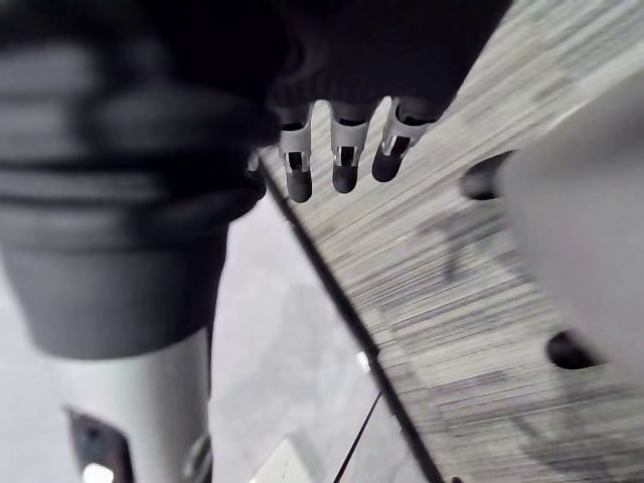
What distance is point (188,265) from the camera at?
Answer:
About 56 mm
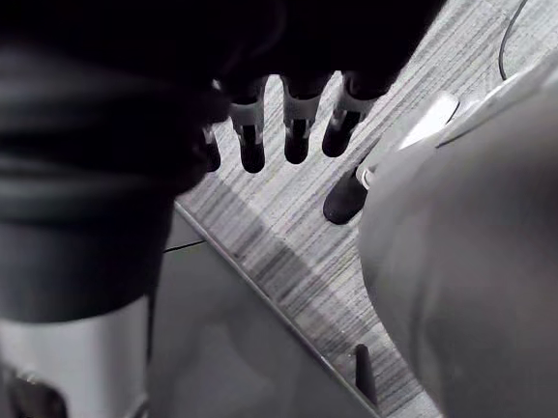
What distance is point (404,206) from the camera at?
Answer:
About 121 mm
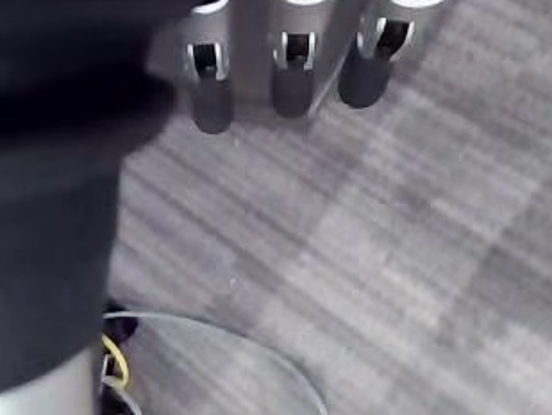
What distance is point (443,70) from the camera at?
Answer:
About 610 mm
